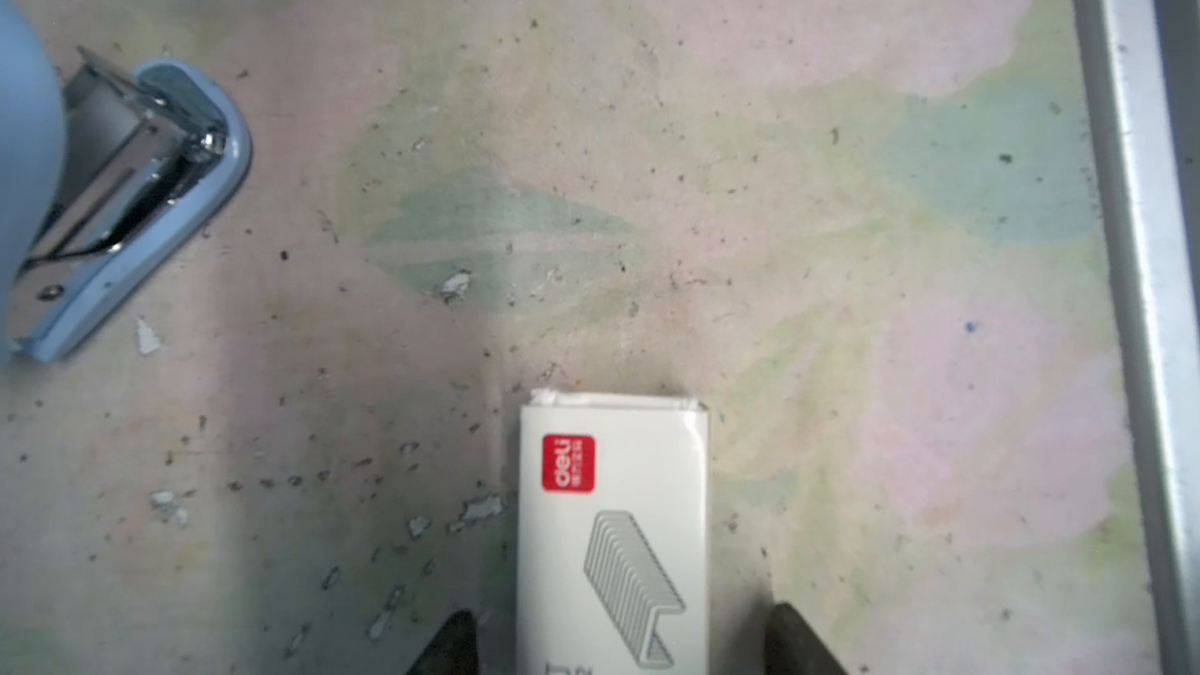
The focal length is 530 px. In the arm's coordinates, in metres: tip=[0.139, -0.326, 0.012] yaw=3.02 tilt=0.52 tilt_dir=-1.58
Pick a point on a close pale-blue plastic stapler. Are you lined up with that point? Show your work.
Close pale-blue plastic stapler: at (46, 188)
Spot straight below the gripper: (611, 632)
Offset right in the picture ≈ -0.082 m
Offset up in the picture ≈ 0.070 m
Picture right, in the arm's axes = (cos(yaw), sin(yaw)) = (cos(3.02), sin(3.02)) = (-0.993, 0.121)
Picture up, in the arm's axes = (-sin(yaw), cos(yaw)) = (-0.121, -0.993)
Move = offset right × picture right + offset up × picture up = -0.082 × (-0.993, 0.121) + 0.070 × (-0.121, -0.993) = (0.073, -0.079) m
Target = tip + move = (0.139, -0.326) + (0.073, -0.079) = (0.212, -0.405) m
Length of the move = √(0.073² + (-0.079)²) = 0.108 m
Lined up (within 0.02 m)? 0.108 ≥ 0.02, so no
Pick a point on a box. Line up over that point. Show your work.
Box: at (614, 506)
Spot straight below the gripper: (611, 632)
Offset right in the picture ≈ 0.000 m
Offset up in the picture ≈ 0.023 m
Picture right, in the arm's axes = (cos(yaw), sin(yaw)) = (cos(3.02), sin(3.02)) = (-0.993, 0.121)
Picture up, in the arm's axes = (-sin(yaw), cos(yaw)) = (-0.121, -0.993)
Move = offset right × picture right + offset up × picture up = 0.000 × (-0.993, 0.121) + 0.023 × (-0.121, -0.993) = (-0.003, -0.023) m
Target = tip + move = (0.139, -0.326) + (-0.003, -0.023) = (0.136, -0.349) m
Length of the move = √((-0.003)² + (-0.023)²) = 0.023 m
Lined up before the move (within 0.02 m)? 0.023 ≥ 0.02, so no
